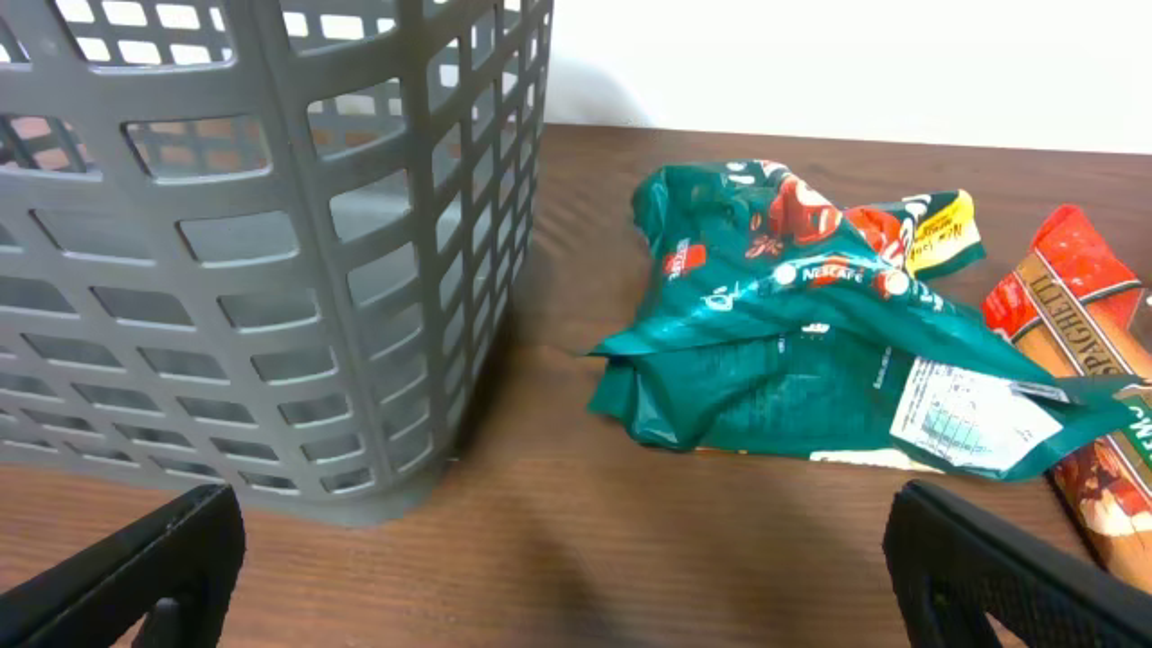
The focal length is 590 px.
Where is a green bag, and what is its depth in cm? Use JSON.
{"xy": [798, 353], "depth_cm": 25.0}
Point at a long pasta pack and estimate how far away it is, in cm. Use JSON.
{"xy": [1066, 306], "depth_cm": 29.8}
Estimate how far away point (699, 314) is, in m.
0.246
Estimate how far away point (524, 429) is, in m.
0.301
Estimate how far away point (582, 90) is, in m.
0.583
